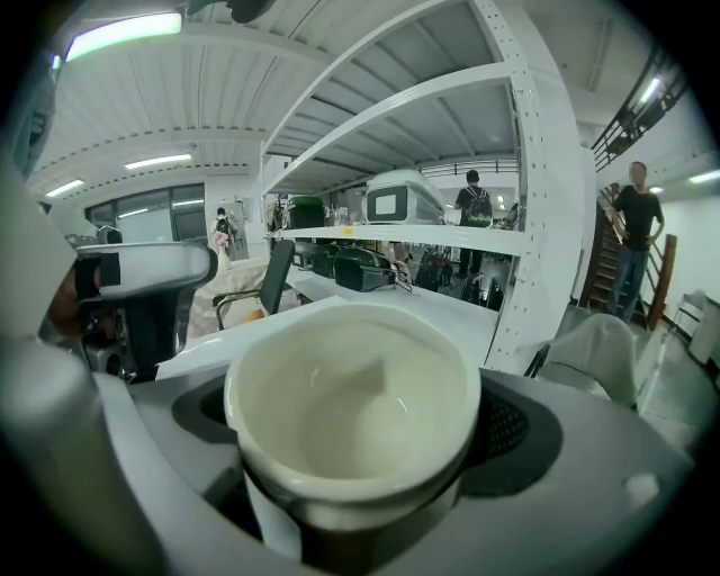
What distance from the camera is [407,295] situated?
0.987m

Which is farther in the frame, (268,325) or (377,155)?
(377,155)

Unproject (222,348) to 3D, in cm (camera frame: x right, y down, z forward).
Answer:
(-15.6, 7.3, 15.5)

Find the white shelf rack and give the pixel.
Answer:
(529, 224)

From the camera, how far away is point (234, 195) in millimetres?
3312

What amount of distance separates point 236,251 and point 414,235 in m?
4.354

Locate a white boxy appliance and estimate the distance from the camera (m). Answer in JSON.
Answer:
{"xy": [397, 203], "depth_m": 0.627}

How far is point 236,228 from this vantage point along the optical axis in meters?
3.406

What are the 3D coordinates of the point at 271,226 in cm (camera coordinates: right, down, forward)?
(-219.4, -144.4, 385.3)

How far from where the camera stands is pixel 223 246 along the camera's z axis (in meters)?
1.123

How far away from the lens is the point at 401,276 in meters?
1.334

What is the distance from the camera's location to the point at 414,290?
104.9 centimetres

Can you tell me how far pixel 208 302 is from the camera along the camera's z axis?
3.312ft

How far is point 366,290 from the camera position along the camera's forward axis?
101.8 centimetres

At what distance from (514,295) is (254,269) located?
1.533 metres

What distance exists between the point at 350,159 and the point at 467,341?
43.07 inches

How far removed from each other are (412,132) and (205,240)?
4724mm

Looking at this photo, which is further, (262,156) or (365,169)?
(262,156)
